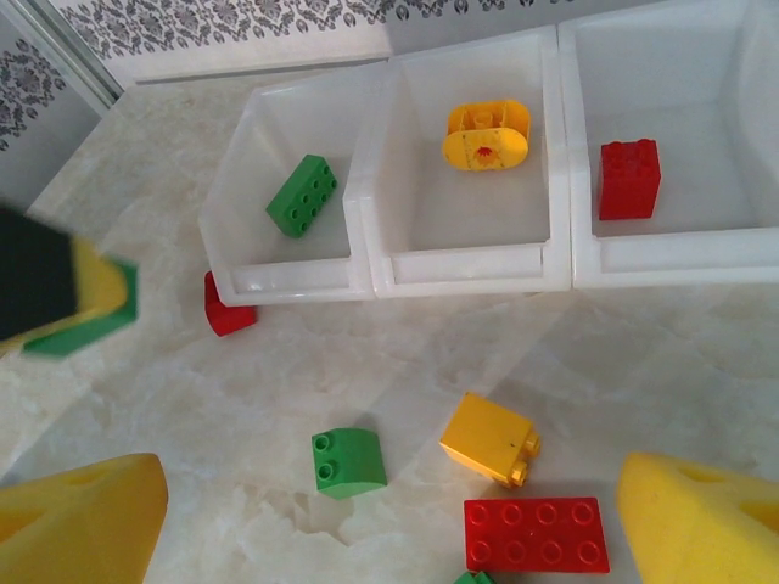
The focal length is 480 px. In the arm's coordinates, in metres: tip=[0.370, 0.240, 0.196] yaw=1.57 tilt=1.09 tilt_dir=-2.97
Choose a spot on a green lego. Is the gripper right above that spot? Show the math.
Green lego: pixel (347, 453)
Spot straight below the gripper: (501, 563)
Offset right in the picture ≈ -0.075 m
Offset up in the picture ≈ 0.057 m
Picture right, in the arm's axes = (cos(yaw), sin(yaw)) = (cos(1.57), sin(1.57)) = (0.001, 1.000)
Picture up, in the arm's axes = (-sin(yaw), cos(yaw)) = (-1.000, 0.001)
Move = offset right × picture right + offset up × picture up = -0.075 × (0.001, 1.000) + 0.057 × (-1.000, 0.001) = (-0.057, -0.075) m
Target = tip + move = (0.370, 0.240) + (-0.057, -0.075) = (0.313, 0.165) m
Distance to move = √((-0.057)² + (-0.075)²) = 0.094 m
Lined up (within 0.02 m)? 0.094 ≥ 0.02, so no
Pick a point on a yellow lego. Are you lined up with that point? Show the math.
Yellow lego: pixel (488, 438)
Spot straight below the gripper: (501, 563)
Offset right in the picture ≈ 0.003 m
Offset up in the picture ≈ 0.055 m
Picture right, in the arm's axes = (cos(yaw), sin(yaw)) = (cos(1.57), sin(1.57)) = (0.001, 1.000)
Picture up, in the arm's axes = (-sin(yaw), cos(yaw)) = (-1.000, 0.001)
Move = offset right × picture right + offset up × picture up = 0.003 × (0.001, 1.000) + 0.055 × (-1.000, 0.001) = (-0.055, 0.003) m
Target = tip + move = (0.370, 0.240) + (-0.055, 0.003) = (0.315, 0.243) m
Distance to move = √((-0.055)² + 0.003²) = 0.055 m
Lined up (within 0.02 m)? 0.055 ≥ 0.02, so no
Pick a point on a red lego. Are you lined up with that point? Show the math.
Red lego: pixel (513, 534)
Spot straight below the gripper: (501, 563)
Offset right in the picture ≈ 0.008 m
Offset up in the picture ≈ 0.012 m
Picture right, in the arm's axes = (cos(yaw), sin(yaw)) = (cos(1.57), sin(1.57)) = (0.001, 1.000)
Picture up, in the arm's axes = (-sin(yaw), cos(yaw)) = (-1.000, 0.001)
Move = offset right × picture right + offset up × picture up = 0.008 × (0.001, 1.000) + 0.012 × (-1.000, 0.001) = (-0.012, 0.008) m
Target = tip + move = (0.370, 0.240) + (-0.012, 0.008) = (0.358, 0.248) m
Distance to move = √((-0.012)² + 0.008²) = 0.014 m
Lined up (within 0.02 m)? 0.014 < 0.02, so yes
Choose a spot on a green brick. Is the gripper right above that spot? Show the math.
Green brick: pixel (296, 206)
Spot straight below the gripper: (501, 563)
Offset right in the picture ≈ -0.124 m
Offset up in the picture ≈ 0.256 m
Picture right, in the arm's axes = (cos(yaw), sin(yaw)) = (cos(1.57), sin(1.57)) = (0.001, 1.000)
Picture up, in the arm's axes = (-sin(yaw), cos(yaw)) = (-1.000, 0.001)
Move = offset right × picture right + offset up × picture up = -0.124 × (0.001, 1.000) + 0.256 × (-1.000, 0.001) = (-0.256, -0.124) m
Target = tip + move = (0.370, 0.240) + (-0.256, -0.124) = (0.114, 0.116) m
Distance to move = √((-0.256)² + (-0.124)²) = 0.284 m
Lined up (within 0.02 m)? 0.284 ≥ 0.02, so no
